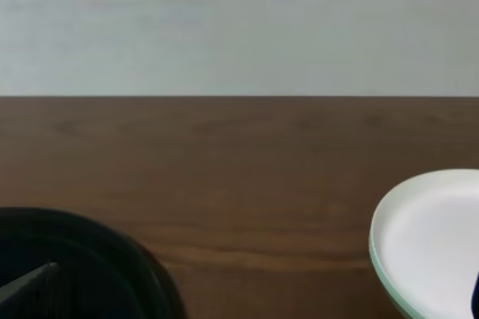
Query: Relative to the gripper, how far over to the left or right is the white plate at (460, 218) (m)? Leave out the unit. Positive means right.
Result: +0.170
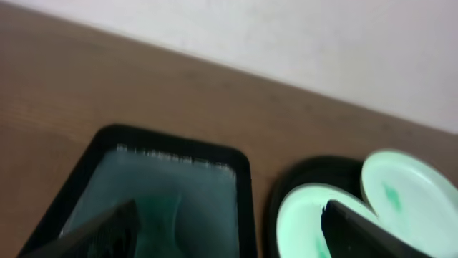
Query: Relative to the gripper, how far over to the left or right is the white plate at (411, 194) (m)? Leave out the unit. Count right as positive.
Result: +0.305
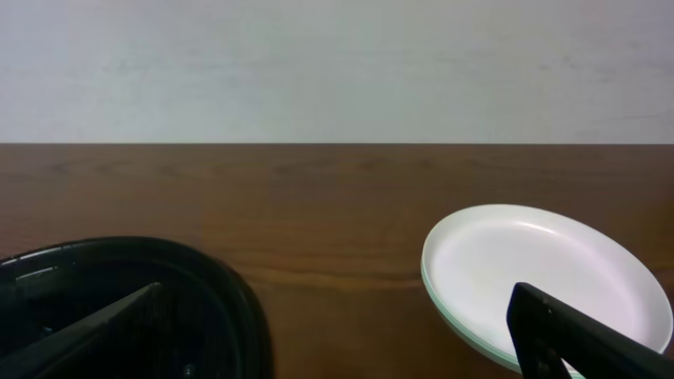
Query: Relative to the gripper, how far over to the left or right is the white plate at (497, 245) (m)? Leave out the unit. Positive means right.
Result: +0.170
